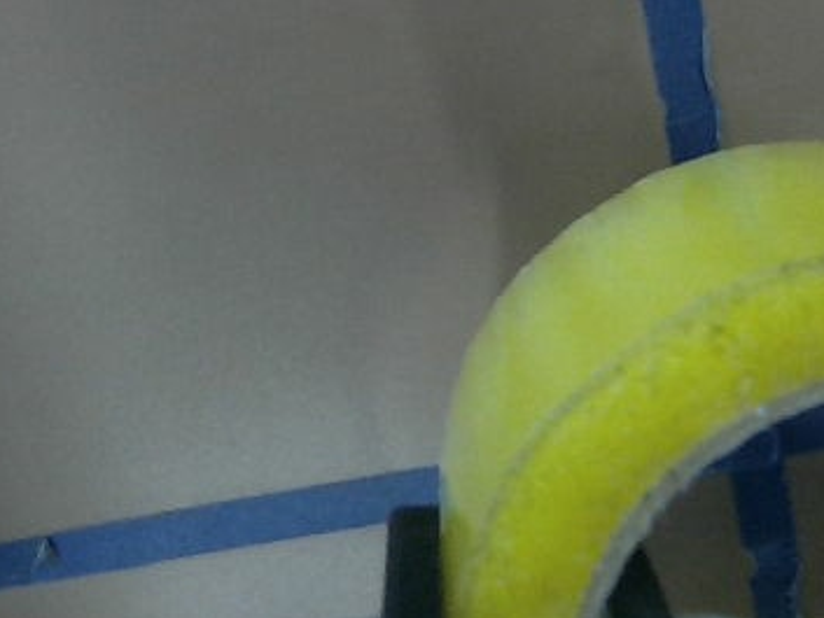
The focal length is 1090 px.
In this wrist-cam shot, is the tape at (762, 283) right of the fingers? Yes.
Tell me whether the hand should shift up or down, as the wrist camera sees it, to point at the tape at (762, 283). Up from the camera's view.
